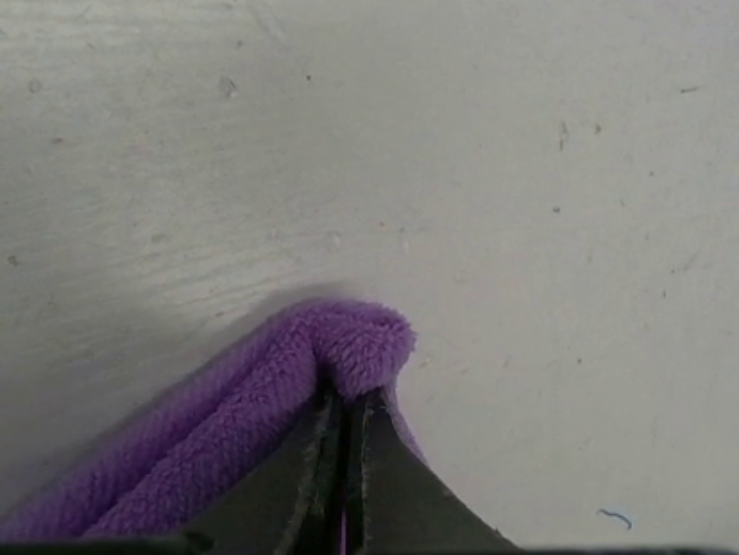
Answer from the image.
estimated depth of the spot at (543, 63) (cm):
17.8
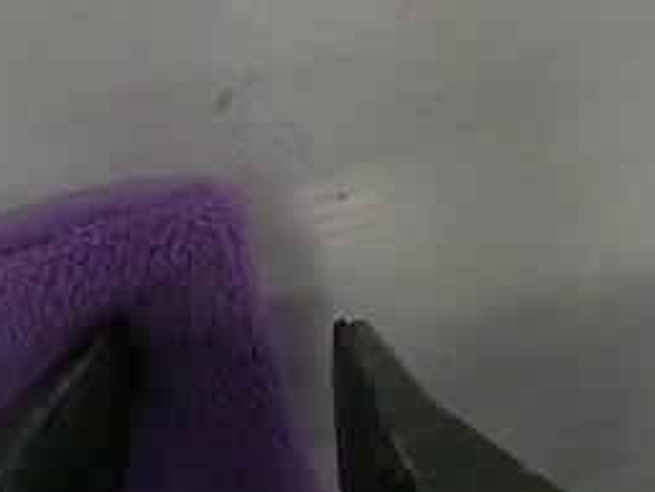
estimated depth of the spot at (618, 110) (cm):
16.4
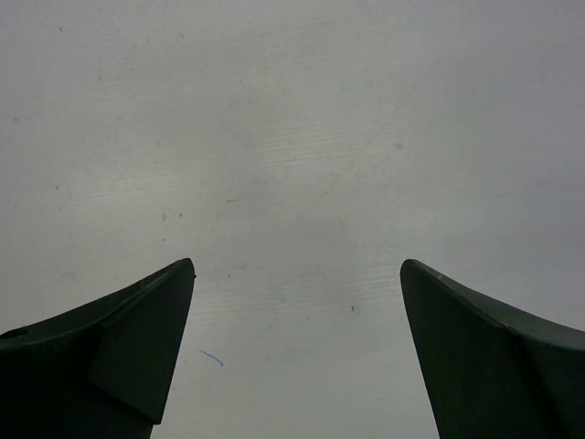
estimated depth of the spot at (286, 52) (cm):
30.5
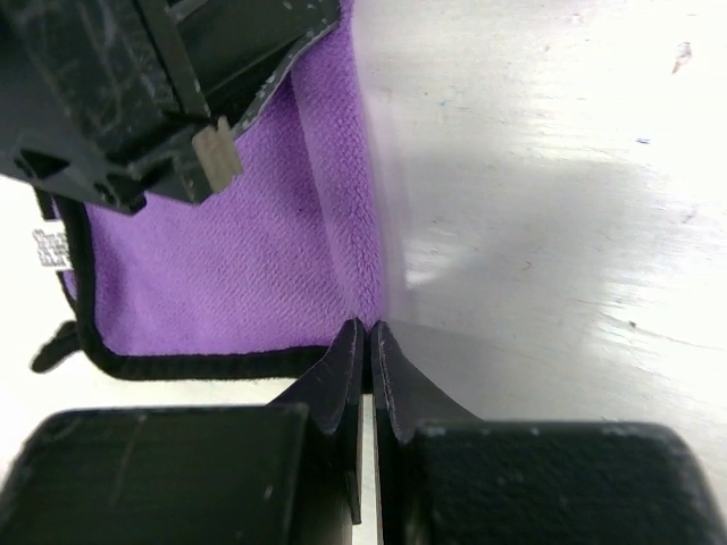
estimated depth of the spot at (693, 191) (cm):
11.3
